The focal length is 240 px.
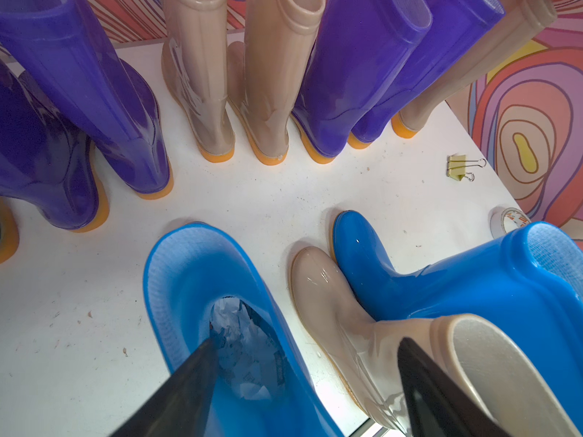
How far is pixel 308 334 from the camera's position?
0.367 meters

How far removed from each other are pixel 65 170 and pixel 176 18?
21.1 centimetres

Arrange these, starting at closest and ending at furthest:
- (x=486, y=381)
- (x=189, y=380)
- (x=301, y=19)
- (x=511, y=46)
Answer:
(x=189, y=380), (x=486, y=381), (x=301, y=19), (x=511, y=46)

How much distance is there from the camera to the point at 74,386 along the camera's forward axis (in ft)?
1.004

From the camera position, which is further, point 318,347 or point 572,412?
point 318,347

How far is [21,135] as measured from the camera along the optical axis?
0.229m

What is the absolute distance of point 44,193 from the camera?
25.8cm

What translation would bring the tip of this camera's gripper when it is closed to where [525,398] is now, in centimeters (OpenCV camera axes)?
(13.0, 4.9, 3.8)

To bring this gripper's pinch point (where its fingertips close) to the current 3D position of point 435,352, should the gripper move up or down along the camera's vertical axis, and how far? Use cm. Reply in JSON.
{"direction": "down", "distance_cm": 2.2}

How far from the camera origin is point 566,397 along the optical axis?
0.159 m

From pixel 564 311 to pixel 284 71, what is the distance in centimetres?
29.6

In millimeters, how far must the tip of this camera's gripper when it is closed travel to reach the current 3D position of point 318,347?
300

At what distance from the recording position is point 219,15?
19.9cm

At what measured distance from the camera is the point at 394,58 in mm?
244

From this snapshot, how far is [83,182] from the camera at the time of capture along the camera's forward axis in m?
0.328

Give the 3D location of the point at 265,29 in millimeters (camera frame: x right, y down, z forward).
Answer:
(-25, -176, 243)

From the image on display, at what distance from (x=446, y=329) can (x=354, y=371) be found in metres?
0.209

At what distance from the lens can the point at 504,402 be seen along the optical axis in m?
0.145

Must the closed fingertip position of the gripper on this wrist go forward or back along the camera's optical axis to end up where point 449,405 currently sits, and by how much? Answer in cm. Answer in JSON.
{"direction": "back", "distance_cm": 3.4}

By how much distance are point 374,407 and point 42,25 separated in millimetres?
420

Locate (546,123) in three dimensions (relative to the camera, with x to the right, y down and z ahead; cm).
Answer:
(54.1, -18.9, 47.9)

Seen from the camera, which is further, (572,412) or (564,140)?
(564,140)

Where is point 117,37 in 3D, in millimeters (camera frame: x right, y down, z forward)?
(-325, -320, 478)

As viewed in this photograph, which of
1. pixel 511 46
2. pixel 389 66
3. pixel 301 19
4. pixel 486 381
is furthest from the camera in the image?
pixel 511 46

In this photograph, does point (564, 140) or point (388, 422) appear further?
point (564, 140)

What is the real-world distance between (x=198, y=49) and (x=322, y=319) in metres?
0.321

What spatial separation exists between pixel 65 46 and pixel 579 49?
0.729 metres
